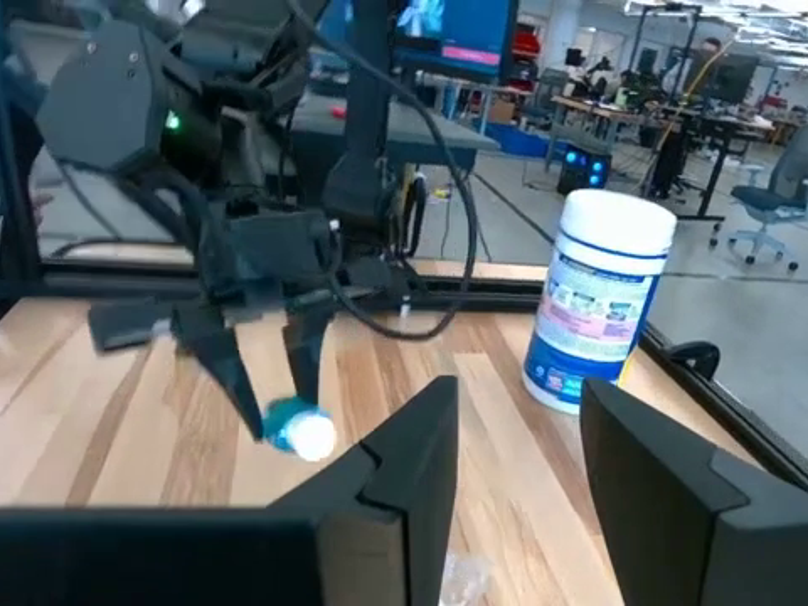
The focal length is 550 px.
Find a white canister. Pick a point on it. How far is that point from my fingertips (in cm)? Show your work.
Where the fingertips would meet: at (520, 398), depth ≈ 10.9 cm
White canister: at (615, 234), depth ≈ 49.0 cm
Ahead = object depth − fingertip depth = 49.0 − 10.9 = 38.1 cm
Right of the fingertips ≈ 12.2 cm
Down from the fingertips ≈ -8.2 cm
Total distance = √(ahead² + right² + down²) = √(38.1² + 12.2² + (-8.2)²) = 40.8 cm
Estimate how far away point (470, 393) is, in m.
0.573
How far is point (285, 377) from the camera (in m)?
0.539
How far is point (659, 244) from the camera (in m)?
0.498
